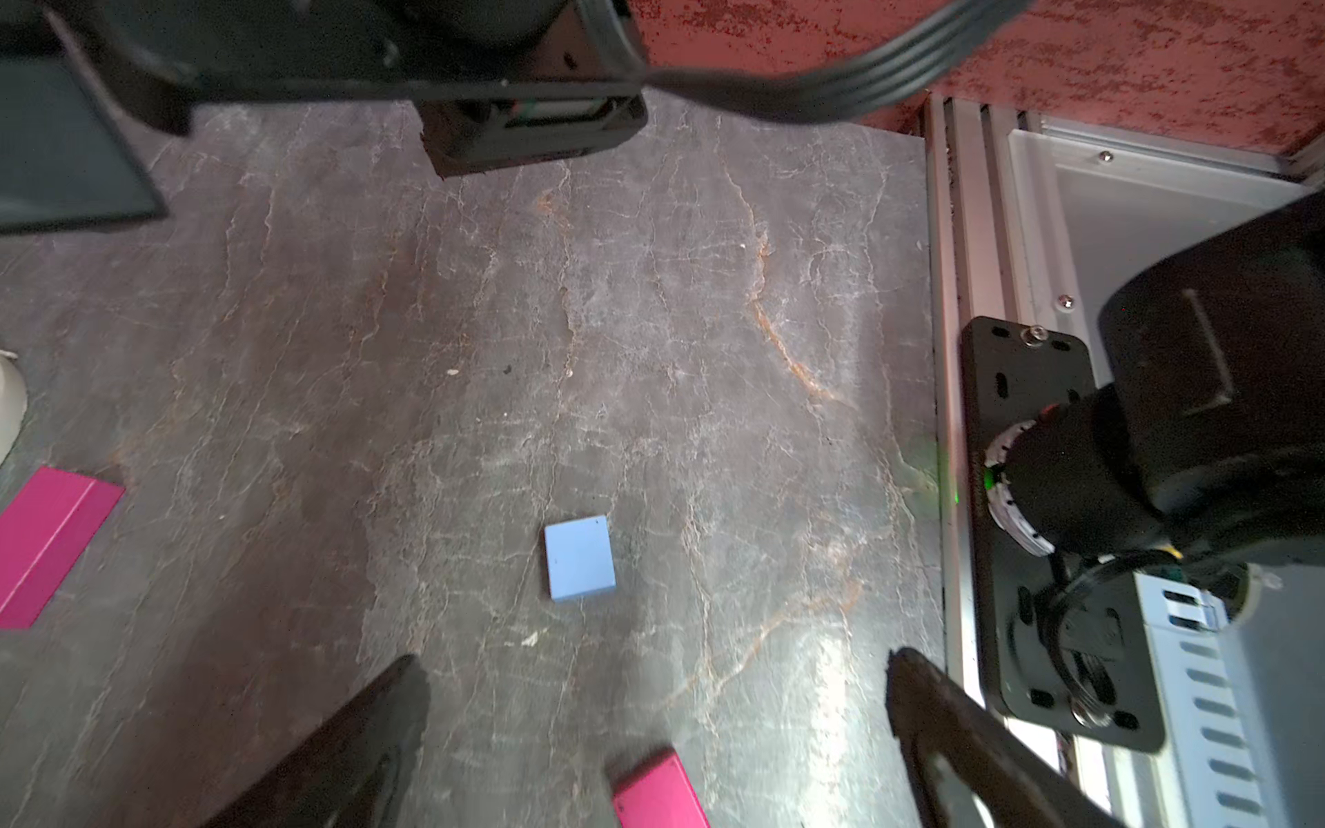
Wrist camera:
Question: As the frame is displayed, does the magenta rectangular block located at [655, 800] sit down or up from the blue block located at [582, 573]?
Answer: Down

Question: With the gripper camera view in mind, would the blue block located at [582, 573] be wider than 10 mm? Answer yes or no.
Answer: Yes

